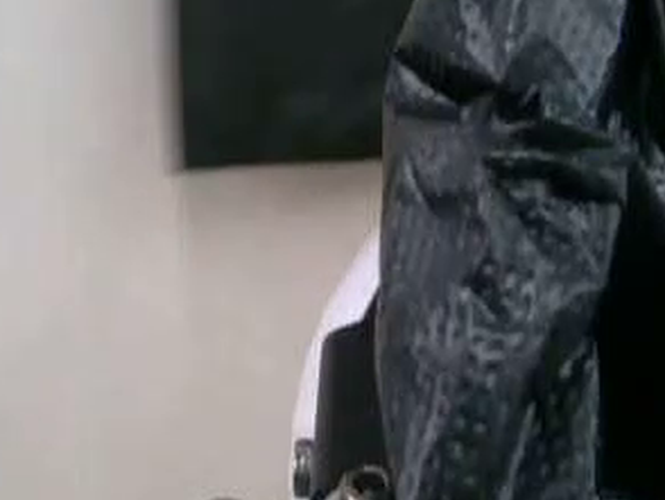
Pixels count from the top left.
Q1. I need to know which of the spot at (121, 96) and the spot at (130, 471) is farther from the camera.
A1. The spot at (130, 471) is deeper.

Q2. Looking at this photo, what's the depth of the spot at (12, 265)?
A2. Somewhere near 429 millimetres.

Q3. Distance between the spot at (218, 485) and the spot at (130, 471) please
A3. About 60 millimetres.

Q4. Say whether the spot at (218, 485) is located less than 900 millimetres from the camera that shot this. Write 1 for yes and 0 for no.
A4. 1

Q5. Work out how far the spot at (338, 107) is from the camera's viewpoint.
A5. Somewhere near 392 millimetres.

